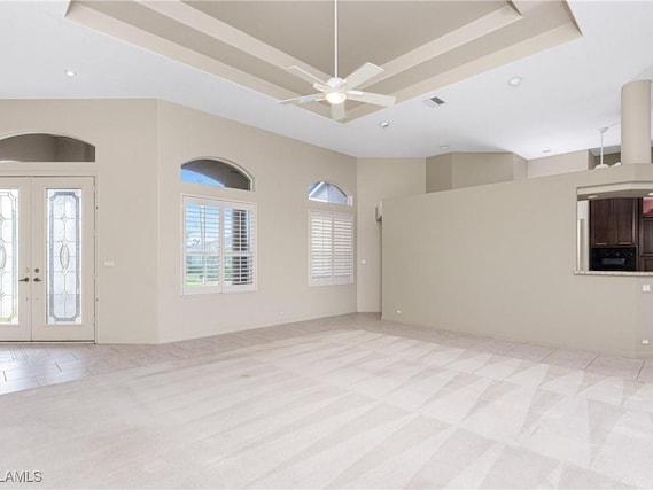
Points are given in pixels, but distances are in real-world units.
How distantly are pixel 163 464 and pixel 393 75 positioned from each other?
5135mm

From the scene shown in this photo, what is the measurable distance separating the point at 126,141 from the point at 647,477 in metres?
6.72

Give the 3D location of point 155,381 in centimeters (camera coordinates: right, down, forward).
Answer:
(-179, 143, 400)

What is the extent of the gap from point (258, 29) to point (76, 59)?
219cm

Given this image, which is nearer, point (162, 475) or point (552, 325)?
point (162, 475)

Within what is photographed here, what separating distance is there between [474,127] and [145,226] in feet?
19.0

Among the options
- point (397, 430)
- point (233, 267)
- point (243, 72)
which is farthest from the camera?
point (233, 267)

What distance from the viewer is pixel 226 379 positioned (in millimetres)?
4059

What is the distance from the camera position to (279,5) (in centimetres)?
407

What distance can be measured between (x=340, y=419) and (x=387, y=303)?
189 inches

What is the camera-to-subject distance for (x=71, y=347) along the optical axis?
217 inches

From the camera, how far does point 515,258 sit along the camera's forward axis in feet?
19.5

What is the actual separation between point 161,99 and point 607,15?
5.59 m

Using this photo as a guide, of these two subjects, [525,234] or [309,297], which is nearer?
[525,234]

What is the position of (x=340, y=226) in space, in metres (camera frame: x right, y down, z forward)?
(0.31, -0.41, 8.58)

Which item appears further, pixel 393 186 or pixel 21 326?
pixel 393 186

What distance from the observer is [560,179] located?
550cm

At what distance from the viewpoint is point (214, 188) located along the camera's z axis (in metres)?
6.40

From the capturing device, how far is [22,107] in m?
5.65

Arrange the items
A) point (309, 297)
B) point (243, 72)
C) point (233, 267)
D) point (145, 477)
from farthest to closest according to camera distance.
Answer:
1. point (309, 297)
2. point (233, 267)
3. point (243, 72)
4. point (145, 477)

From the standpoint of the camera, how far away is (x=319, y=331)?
6689 millimetres

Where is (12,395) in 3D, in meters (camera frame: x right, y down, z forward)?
(-2.99, 1.43, 3.65)

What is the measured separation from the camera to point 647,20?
3708mm
